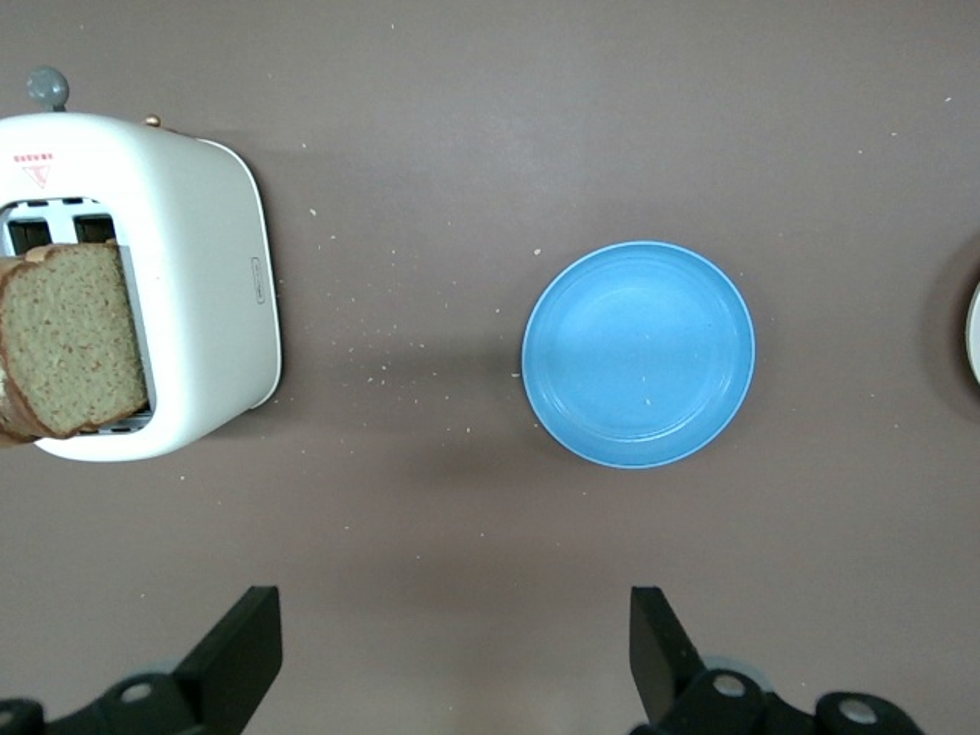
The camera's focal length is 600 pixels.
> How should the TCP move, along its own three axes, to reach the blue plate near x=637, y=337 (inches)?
right by 5.3, up by 2.5, forward by 14.3
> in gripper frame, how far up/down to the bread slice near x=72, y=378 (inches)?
up by 1.7
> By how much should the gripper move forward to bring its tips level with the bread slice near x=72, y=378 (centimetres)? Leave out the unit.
17.9
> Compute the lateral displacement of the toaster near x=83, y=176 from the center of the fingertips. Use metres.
left by 0.235
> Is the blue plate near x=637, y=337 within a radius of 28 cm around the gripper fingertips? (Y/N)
N
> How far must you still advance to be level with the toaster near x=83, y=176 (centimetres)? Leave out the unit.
20.1
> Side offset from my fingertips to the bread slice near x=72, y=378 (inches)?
left by 9.2
